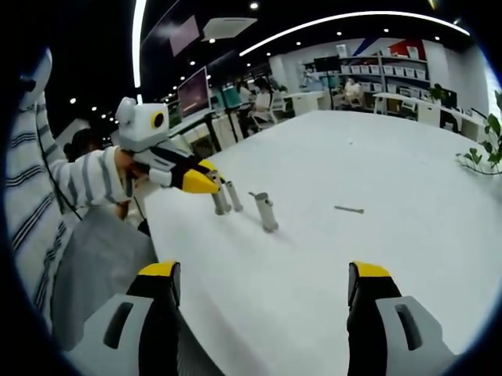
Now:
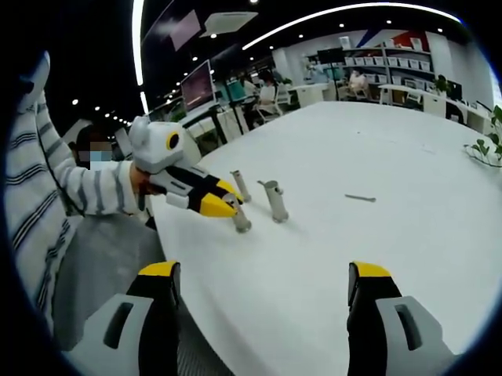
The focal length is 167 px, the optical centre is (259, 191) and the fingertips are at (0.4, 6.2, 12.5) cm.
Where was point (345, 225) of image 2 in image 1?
[334, 235]
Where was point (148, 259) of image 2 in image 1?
[143, 263]
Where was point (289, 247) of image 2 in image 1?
[279, 256]
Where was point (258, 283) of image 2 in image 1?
[250, 289]
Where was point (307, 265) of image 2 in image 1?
[297, 273]
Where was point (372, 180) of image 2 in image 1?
[364, 189]
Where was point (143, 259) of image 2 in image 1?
[138, 264]
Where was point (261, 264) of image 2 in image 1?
[252, 271]
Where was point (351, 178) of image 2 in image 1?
[342, 188]
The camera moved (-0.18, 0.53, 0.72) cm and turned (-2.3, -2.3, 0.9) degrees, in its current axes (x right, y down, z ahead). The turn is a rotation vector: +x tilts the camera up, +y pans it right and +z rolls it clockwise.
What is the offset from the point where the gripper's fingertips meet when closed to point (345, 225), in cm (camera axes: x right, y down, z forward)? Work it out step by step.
Match in image 1: (334, 235)
Lens distortion: too large to triangulate
Depth by eye ≈ 20.4 cm
Right of the camera ≈ 11.8 cm
Down from the camera ≈ 4.7 cm
From the fingertips = (right, down, depth) − fingertips = (11.8, 4.7, 20.4) − (0.4, 6.2, 12.5) = (11.4, -1.5, 7.9) cm
Between the fingers? no
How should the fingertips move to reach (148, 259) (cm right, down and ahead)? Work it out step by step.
Match in image 1: (143, 263)
Lens distortion: too large to triangulate
Depth by eye ≈ 24.1 cm
Right of the camera ≈ -20.6 cm
Down from the camera ≈ 12.8 cm
From the fingertips = (right, down, depth) − fingertips = (-20.6, 12.8, 24.1) − (0.4, 6.2, 12.5) = (-21.0, 6.6, 11.6) cm
Between the fingers? no
